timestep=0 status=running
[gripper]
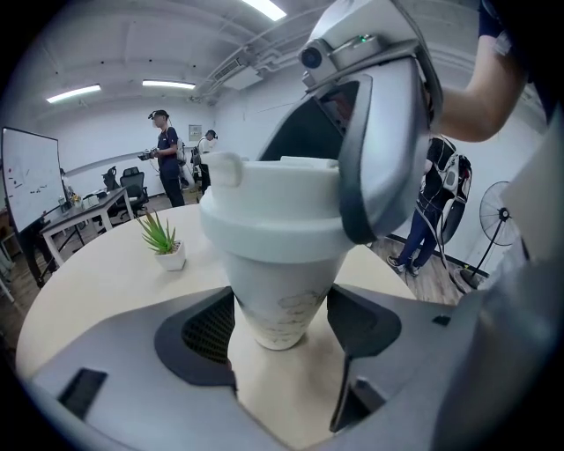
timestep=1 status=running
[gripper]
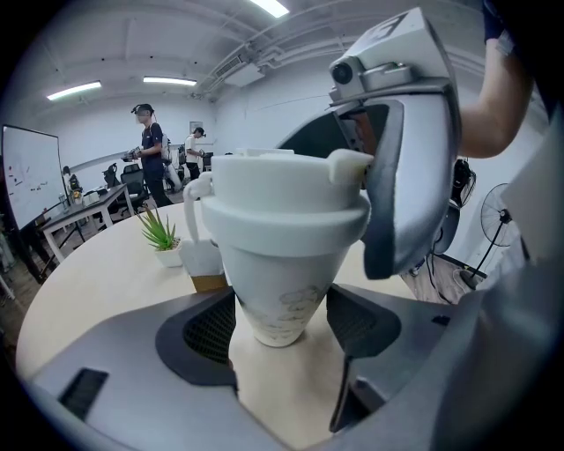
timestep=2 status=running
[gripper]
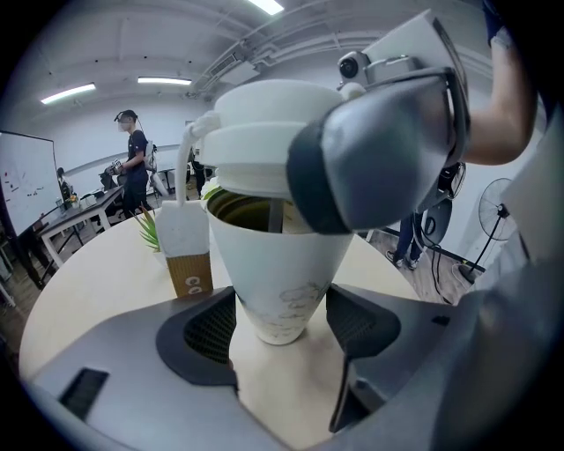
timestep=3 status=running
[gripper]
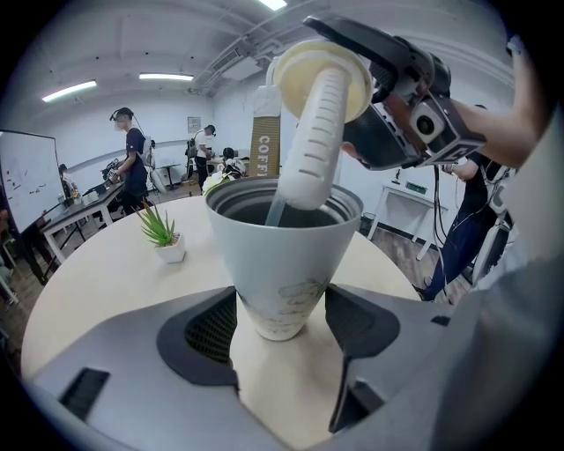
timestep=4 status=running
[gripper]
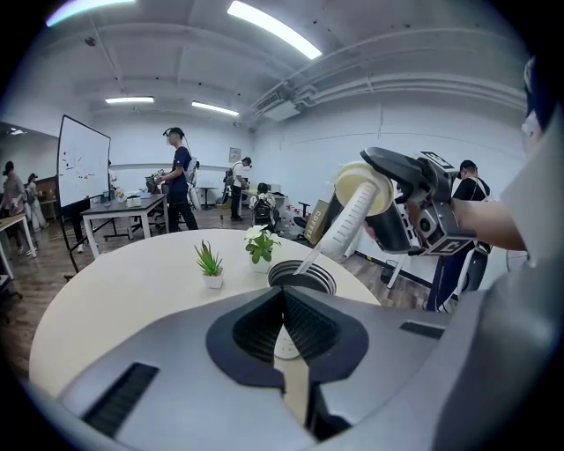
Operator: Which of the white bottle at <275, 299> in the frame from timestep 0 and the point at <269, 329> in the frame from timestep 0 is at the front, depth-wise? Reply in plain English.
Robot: Closer: the white bottle at <275, 299> in the frame from timestep 0
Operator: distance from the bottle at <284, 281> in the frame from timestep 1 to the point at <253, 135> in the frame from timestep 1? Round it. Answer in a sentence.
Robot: I'd say 349 cm.
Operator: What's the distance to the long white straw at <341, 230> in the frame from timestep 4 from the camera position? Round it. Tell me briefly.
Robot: Somewhere near 12 cm.
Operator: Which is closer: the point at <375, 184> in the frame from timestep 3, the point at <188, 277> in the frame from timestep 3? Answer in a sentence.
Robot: The point at <188, 277> in the frame from timestep 3 is closer to the camera.
